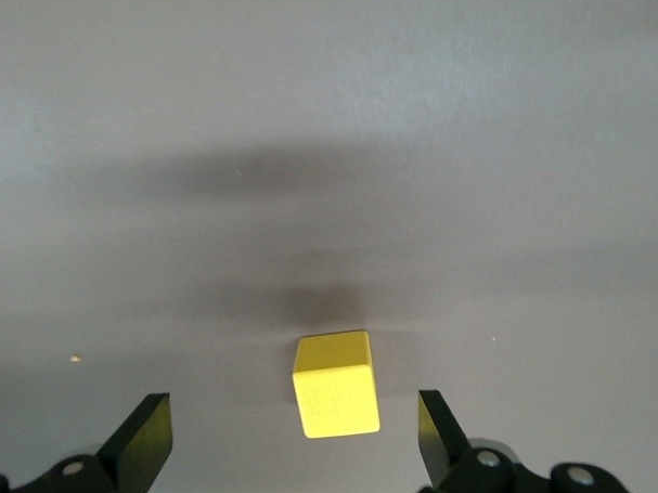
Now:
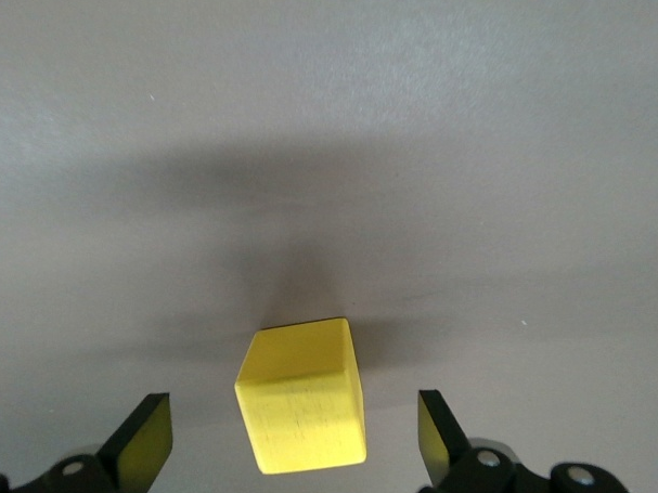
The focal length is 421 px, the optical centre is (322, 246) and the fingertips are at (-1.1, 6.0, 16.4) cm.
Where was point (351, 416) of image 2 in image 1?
[372, 397]
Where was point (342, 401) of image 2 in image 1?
[365, 387]
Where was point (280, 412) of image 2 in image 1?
[323, 394]
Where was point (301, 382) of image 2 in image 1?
[338, 374]
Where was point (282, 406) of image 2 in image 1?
[324, 391]
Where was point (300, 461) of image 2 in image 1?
[334, 429]
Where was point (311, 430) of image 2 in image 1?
[343, 407]
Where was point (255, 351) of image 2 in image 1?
[303, 350]
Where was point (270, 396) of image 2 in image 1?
[317, 383]
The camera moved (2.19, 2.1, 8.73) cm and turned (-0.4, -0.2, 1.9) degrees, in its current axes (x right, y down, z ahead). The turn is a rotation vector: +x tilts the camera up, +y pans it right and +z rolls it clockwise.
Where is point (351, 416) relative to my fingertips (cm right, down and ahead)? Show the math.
Match in image 1: (372, 397)
Lens distortion: small
Corrected for the turn = (372, 397) rotated by (0.4, 0.2, -1.9) degrees = (378, 392)
Parallax in x = 378 - 351 = 27 px
Pixels from centre = 378 - 322 = 56 px
Depth = (focal length * move right - pixels from centre * move ahead) / parallax = (421 * 2.19 - 56 * 8.73) / 27 = (921.99 - 488.88) / 27 = 433.11 / 27 = 16.0 cm
Right of the camera = (x - centre x) * depth / focal length = (351 - 322) * 16.0 / 421 = 1.1 cm
Down from the camera = (y - centre y) * depth / focal length = (416 - 246) * 16.0 / 421 = 6.5 cm
Offset = (right, down, depth) - fingertips = (1.1, 6.5, 16.0) - (-1.1, 6.0, 16.4) = (2.2, 0.5, -0.4) cm
Is that point where the fingertips would close? maybe
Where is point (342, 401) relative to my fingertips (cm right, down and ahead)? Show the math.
Match in image 1: (365, 387)
Lens distortion: small
Corrected for the turn = (365, 387) rotated by (0.4, 0.2, -1.9) degrees = (371, 382)
Parallax in x = 371 - 342 = 29 px
Pixels from centre = 371 - 322 = 49 px
Depth = (focal length * move right - pixels from centre * move ahead) / parallax = (421 * 2.19 - 49 * 8.73) / 29 = (921.99 - 427.77) / 29 = 494.22 / 29 = 17.0 cm
Right of the camera = (x - centre x) * depth / focal length = (342 - 322) * 17.0 / 421 = 0.8 cm
Down from the camera = (y - centre y) * depth / focal length = (401 - 246) * 17.0 / 421 = 6.3 cm
Offset = (right, down, depth) - fingertips = (0.8, 6.3, 17.0) - (-1.1, 6.0, 16.4) = (1.9, 0.3, 0.6) cm
Is that point where the fingertips would close? maybe
